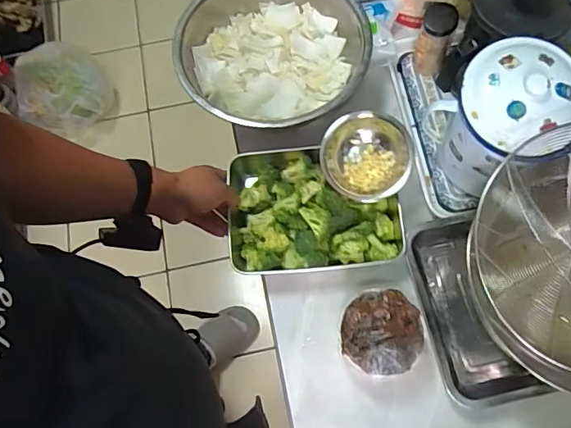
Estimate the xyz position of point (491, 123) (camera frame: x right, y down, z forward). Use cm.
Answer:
(26.6, -11.7, 61.2)

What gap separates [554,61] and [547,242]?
0.242 meters

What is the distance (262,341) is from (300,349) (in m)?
0.743

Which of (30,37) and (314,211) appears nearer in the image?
(314,211)

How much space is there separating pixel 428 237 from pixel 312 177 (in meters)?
0.196

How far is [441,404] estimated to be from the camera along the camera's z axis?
0.645 metres

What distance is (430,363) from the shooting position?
25.84 inches

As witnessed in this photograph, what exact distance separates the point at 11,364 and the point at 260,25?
73.0 centimetres

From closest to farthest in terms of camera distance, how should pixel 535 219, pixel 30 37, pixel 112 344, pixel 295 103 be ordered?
pixel 112 344 → pixel 535 219 → pixel 295 103 → pixel 30 37

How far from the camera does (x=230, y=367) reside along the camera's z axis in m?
1.374

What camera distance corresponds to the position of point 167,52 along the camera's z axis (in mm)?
1868

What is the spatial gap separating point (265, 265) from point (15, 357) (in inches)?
18.21

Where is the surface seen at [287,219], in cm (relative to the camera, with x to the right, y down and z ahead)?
(0.4, 0.8, 70.9)

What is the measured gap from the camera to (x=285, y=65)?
812mm

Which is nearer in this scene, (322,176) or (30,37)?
(322,176)

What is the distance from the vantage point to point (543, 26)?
66.0 cm

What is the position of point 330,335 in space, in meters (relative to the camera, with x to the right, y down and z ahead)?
(0.066, 0.176, 0.698)

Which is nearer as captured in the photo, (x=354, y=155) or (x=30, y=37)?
(x=354, y=155)

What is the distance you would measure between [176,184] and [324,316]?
0.288 metres

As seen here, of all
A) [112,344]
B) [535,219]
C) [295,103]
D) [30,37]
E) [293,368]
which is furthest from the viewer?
[30,37]

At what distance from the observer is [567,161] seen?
60.8cm

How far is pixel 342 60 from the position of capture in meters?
0.820

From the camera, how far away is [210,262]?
1487 millimetres
